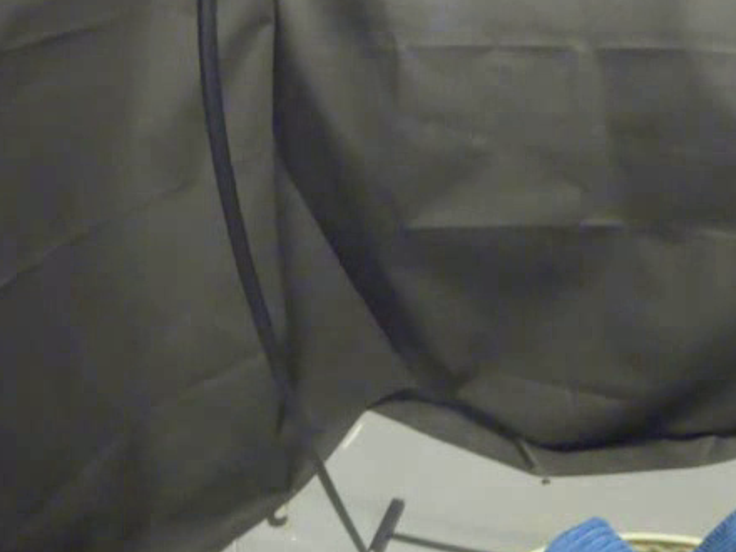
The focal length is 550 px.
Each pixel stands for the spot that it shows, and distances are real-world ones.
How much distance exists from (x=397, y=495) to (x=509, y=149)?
0.838m

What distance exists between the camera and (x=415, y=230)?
99.9 centimetres

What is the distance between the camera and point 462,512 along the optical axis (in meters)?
1.012

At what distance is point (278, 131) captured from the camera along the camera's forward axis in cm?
103.5

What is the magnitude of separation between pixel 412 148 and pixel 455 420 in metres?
0.709

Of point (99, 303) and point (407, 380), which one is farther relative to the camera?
point (407, 380)

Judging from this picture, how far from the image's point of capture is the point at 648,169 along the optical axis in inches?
30.22

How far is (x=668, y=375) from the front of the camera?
0.908 meters

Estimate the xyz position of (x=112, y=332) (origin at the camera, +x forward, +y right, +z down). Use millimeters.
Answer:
(827, -441, 91)

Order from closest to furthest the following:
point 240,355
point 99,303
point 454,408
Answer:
point 99,303
point 240,355
point 454,408

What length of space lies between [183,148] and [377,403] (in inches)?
32.44

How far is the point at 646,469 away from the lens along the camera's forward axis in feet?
3.160

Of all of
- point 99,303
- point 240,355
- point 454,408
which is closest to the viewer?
point 99,303

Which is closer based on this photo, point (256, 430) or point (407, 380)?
point (256, 430)

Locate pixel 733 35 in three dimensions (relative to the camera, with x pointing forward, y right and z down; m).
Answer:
(0.620, 0.527, -0.458)

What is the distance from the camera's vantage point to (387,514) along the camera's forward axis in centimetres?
104.1

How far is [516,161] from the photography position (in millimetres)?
860

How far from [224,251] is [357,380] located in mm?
471

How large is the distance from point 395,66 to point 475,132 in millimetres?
202

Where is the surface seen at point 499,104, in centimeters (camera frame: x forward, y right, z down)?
(83.3, 20.0, -32.7)

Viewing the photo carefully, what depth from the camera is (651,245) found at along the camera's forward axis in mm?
813

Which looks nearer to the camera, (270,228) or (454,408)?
(270,228)

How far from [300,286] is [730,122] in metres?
0.870
